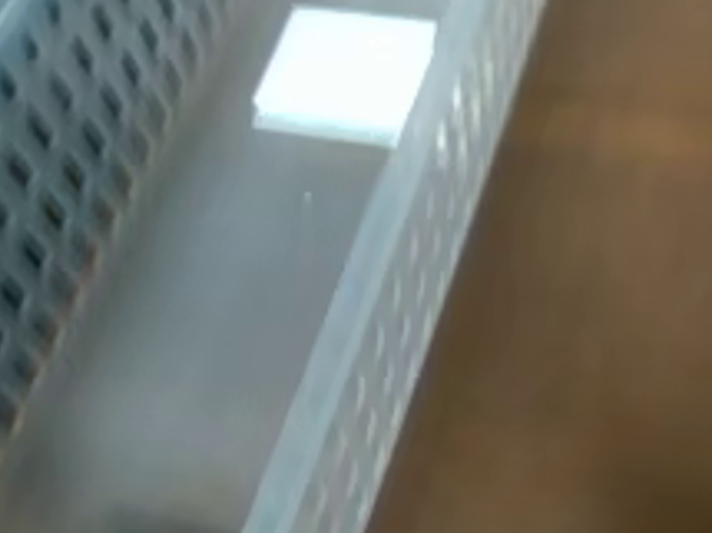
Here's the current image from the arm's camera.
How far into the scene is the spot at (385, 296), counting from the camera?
The depth is 0.247 m.

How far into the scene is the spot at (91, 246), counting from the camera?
The depth is 0.344 m.

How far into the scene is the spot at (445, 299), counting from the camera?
The depth is 0.313 m.

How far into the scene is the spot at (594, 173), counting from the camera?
The depth is 0.325 m.

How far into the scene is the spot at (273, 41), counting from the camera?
The depth is 0.381 m.

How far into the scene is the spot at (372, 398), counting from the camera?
The depth is 0.255 m.

